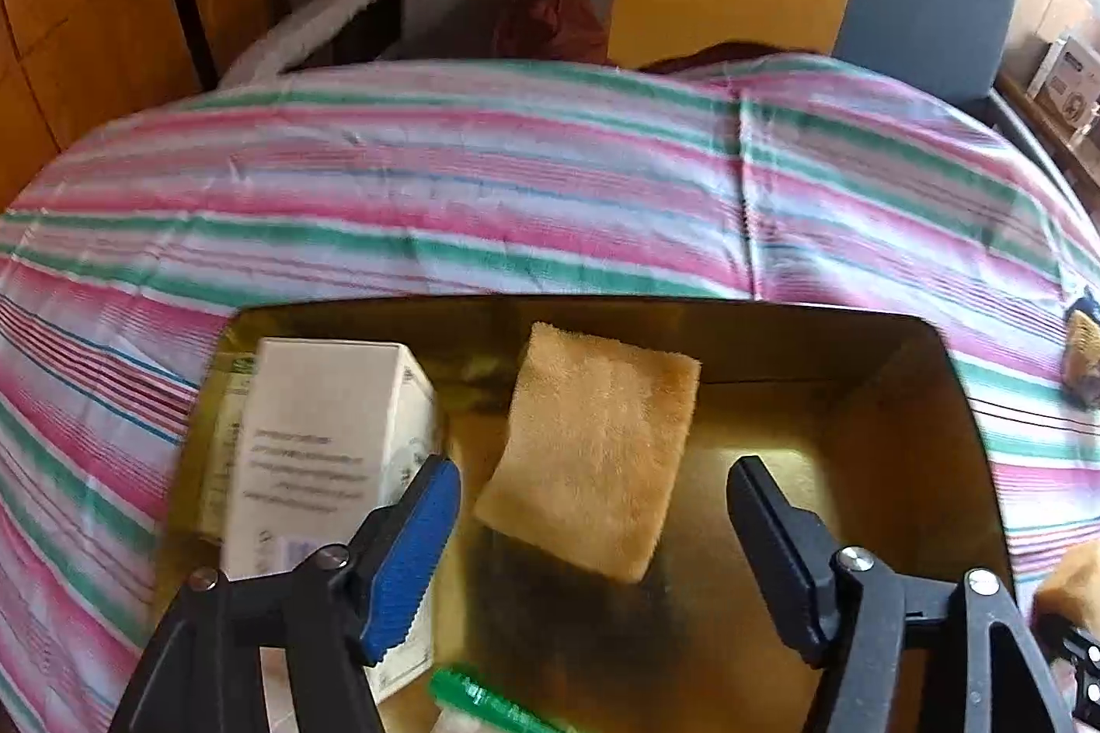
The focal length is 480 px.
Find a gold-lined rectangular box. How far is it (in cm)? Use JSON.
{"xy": [899, 413], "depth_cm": 17.3}
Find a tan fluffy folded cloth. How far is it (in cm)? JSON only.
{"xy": [594, 451], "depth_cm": 13.5}
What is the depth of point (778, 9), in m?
0.60
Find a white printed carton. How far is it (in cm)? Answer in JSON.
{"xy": [322, 451], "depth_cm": 10.6}
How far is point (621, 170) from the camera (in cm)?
26.0
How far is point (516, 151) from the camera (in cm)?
26.0
